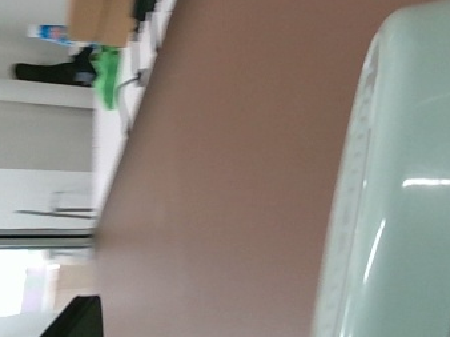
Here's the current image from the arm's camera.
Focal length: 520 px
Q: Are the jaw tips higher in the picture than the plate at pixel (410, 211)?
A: No
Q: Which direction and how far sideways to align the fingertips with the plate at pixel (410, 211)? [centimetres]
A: Right: 3.8 cm
